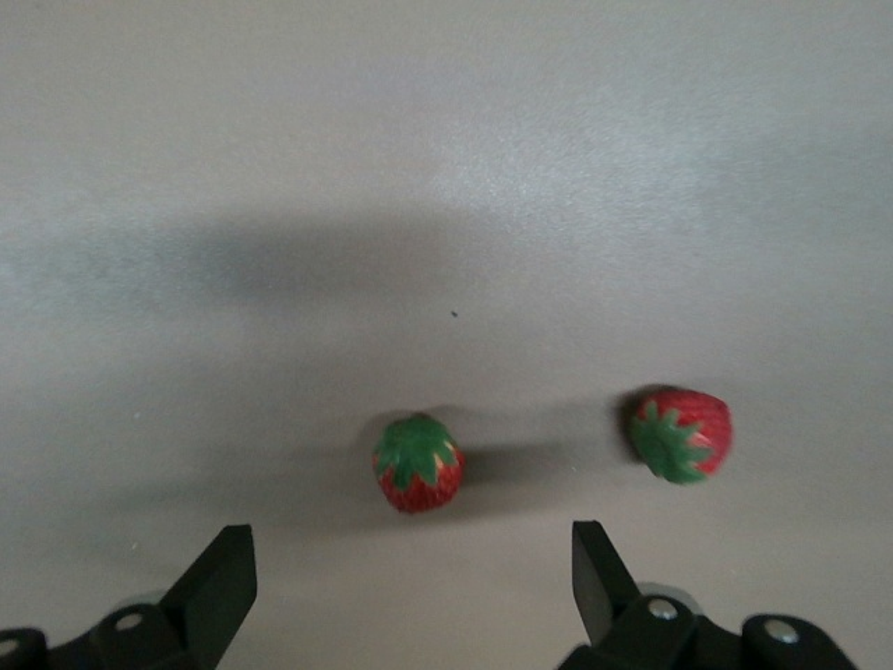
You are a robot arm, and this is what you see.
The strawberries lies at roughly 18 centimeters from the camera.
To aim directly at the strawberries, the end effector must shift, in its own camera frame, up.
